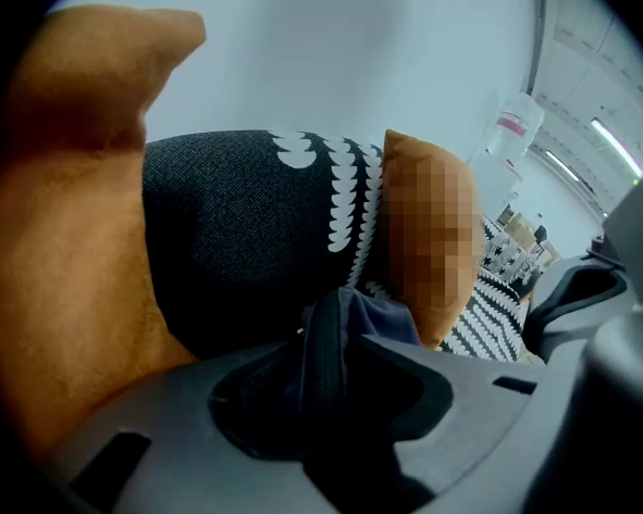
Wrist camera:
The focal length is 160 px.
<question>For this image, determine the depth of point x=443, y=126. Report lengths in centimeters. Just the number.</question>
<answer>36.3</answer>
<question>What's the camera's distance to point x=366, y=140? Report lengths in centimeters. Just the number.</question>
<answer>26.4</answer>
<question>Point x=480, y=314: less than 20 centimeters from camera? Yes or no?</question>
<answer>No.</answer>
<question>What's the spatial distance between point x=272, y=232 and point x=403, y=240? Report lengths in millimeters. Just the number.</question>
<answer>188</answer>
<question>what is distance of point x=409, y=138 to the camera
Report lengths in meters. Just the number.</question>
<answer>0.163</answer>
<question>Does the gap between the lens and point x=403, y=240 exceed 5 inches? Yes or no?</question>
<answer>Yes.</answer>
